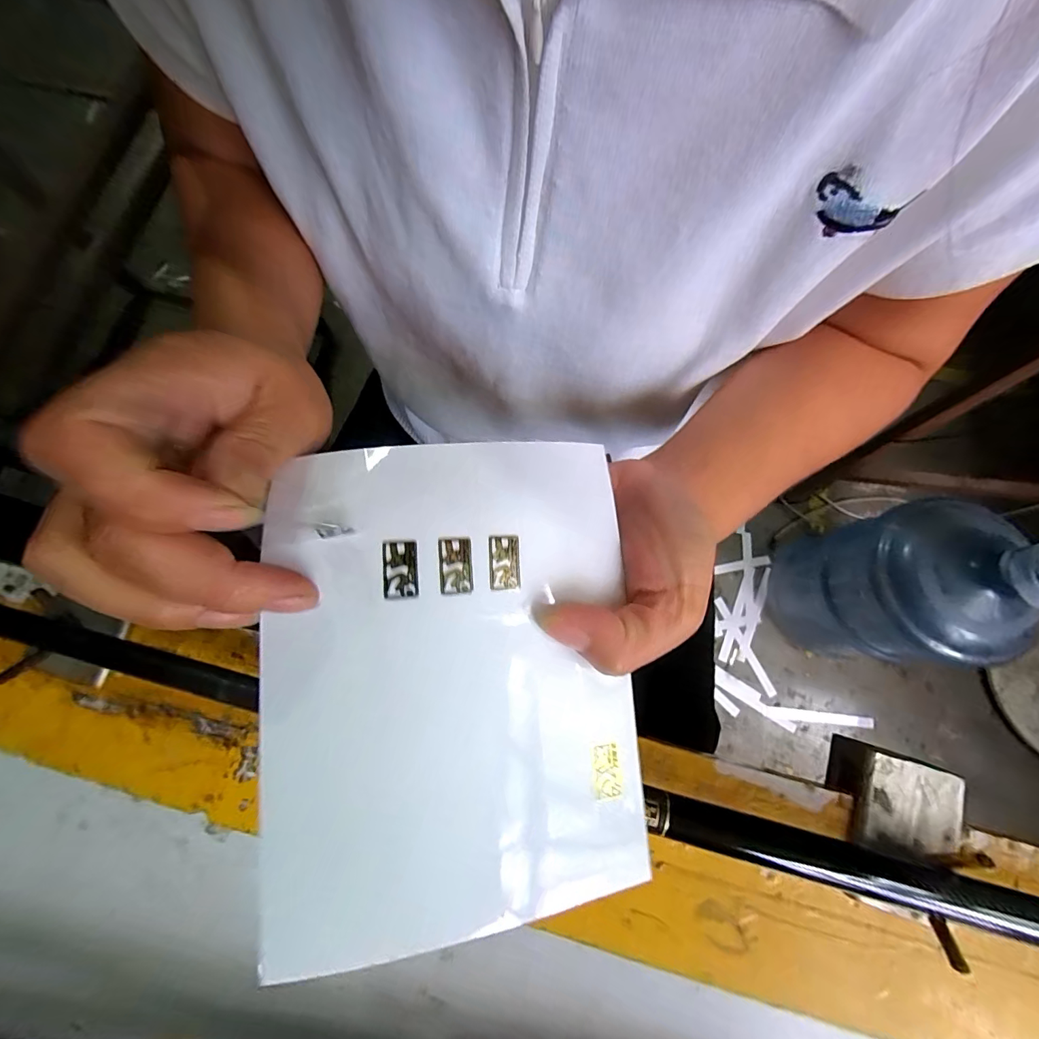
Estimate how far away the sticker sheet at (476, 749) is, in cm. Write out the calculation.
Edges: (452, 444), (452, 946)
True size ≈ 17.7 cm
Apparent size = 946 - 444 = 502 px
Focal length ≈ 440 px
Distance = focal length * true size / apparent size = 440 * 17.7 / 502 = 15.5 cm
